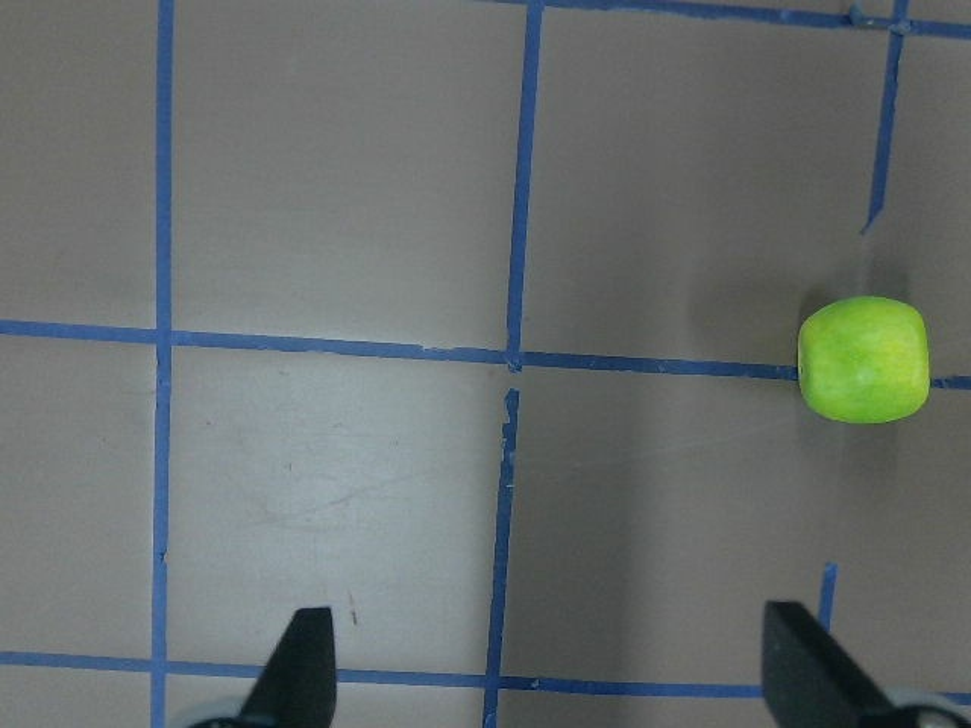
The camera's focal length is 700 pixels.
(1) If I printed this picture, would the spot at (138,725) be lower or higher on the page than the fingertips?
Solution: In the picture, the spot at (138,725) appears lower than the fingertips.
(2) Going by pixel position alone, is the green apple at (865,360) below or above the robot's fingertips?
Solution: In the camera image, the green apple at (865,360) is above the robot's fingertips.
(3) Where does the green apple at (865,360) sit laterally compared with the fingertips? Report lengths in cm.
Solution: Should be 21.9 cm right.
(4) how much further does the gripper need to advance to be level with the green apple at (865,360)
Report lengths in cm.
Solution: I'd say 28.3 cm.
